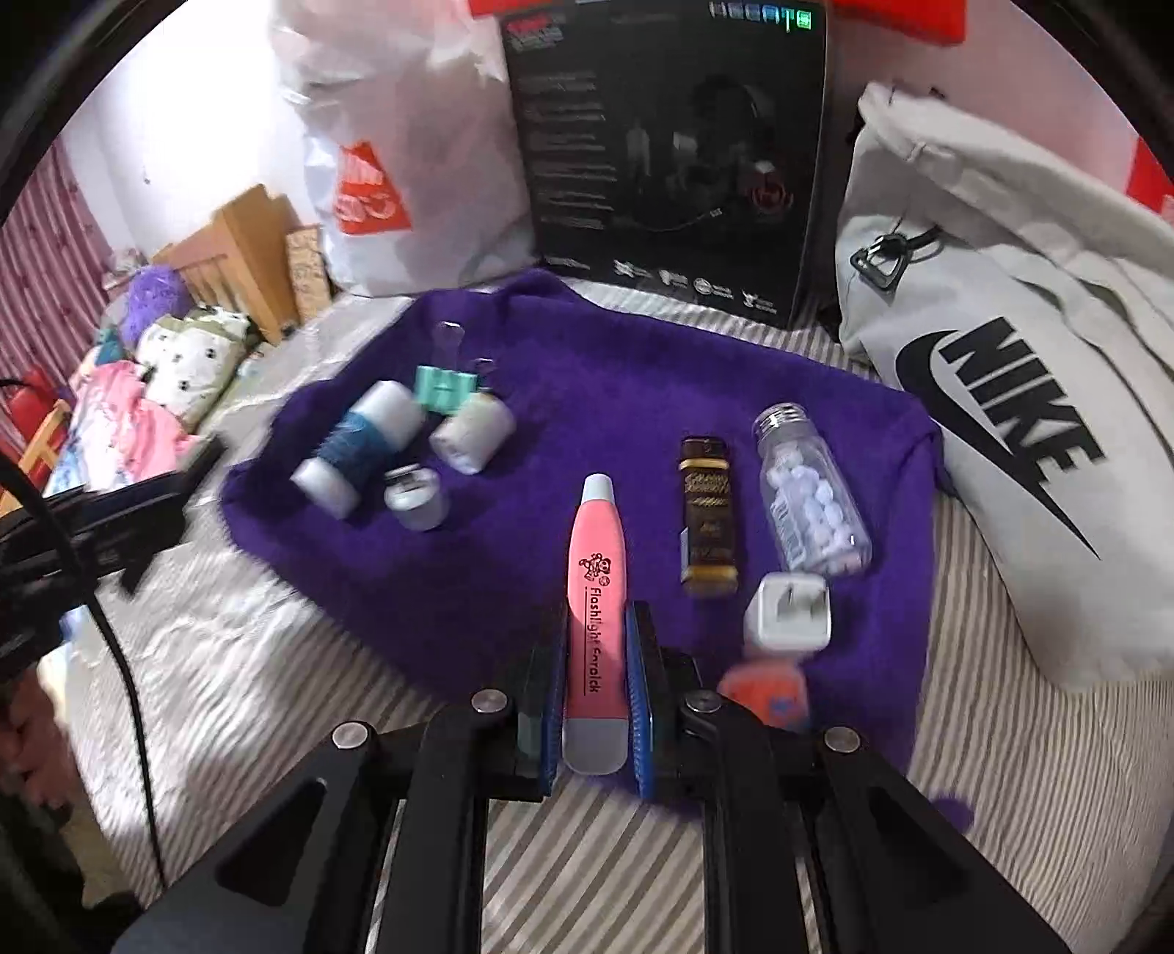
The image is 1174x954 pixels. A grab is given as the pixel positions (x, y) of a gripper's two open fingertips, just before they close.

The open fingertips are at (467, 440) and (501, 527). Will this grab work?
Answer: No

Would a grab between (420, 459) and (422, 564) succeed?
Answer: Yes

